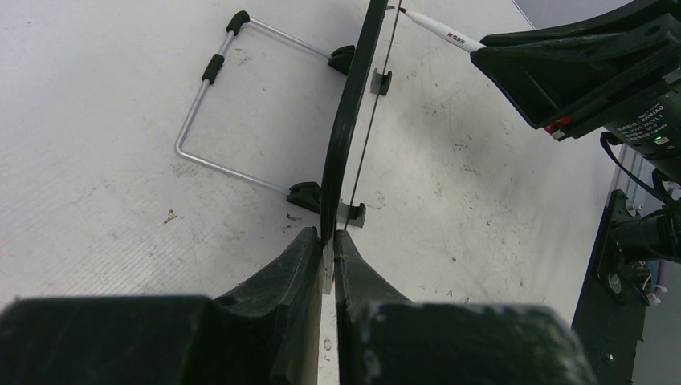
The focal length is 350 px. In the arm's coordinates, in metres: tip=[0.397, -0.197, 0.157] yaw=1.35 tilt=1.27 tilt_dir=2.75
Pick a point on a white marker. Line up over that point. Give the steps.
White marker: pixel (436, 27)
Spot straight below the gripper: (246, 272)
Gap right in the image: about 0.111 m
Gap up in the image: about 0.195 m
Image right, in the arm's axes = (cos(yaw), sin(yaw)) = (cos(1.35), sin(1.35)) = (0.219, 0.976)
Image up, in the arm's axes = (-sin(yaw), cos(yaw)) = (-0.976, 0.219)
Move = gap right * image right + gap up * image up = 0.111 * (0.219, 0.976) + 0.195 * (-0.976, 0.219) = (-0.166, 0.151) m
New position = tip + move = (0.397, -0.197) + (-0.166, 0.151) = (0.231, -0.046) m
Distance to move = sqrt((-0.166)^2 + 0.151^2) = 0.224 m
Already lined up (within 0.02 m)? 0.224 >= 0.02, so no
